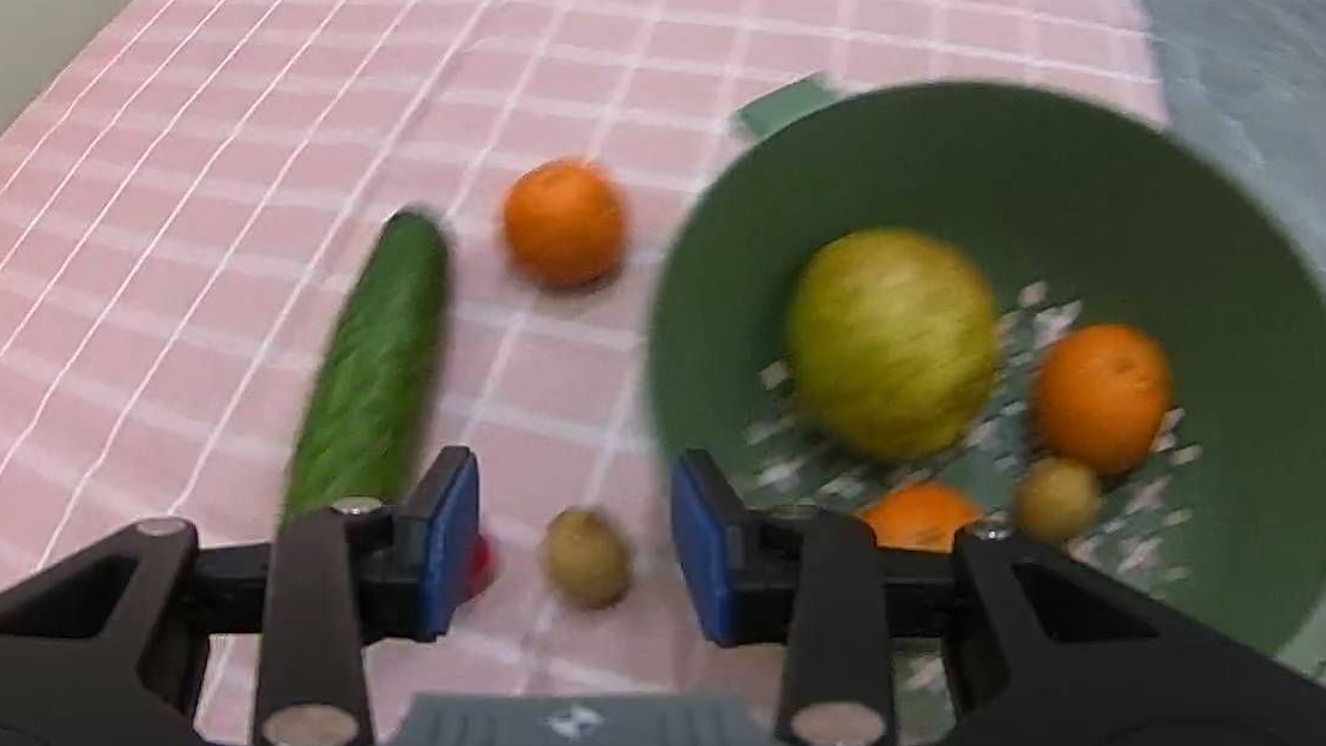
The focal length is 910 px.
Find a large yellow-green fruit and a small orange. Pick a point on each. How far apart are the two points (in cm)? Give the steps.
Large yellow-green fruit: pixel (892, 318), depth ≈ 23.5 cm
Small orange: pixel (1100, 399), depth ≈ 23.3 cm
Difference across the image ≈ 7.4 cm
Depth difference = 23.5 - 23.3 = 0.2 cm
Distance = √(difference across the image² + depth difference²) = √(7.4² + 0.2²) = 7.4 cm
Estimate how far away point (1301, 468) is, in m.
0.180
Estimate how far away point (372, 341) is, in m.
0.286
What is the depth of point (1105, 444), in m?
0.231
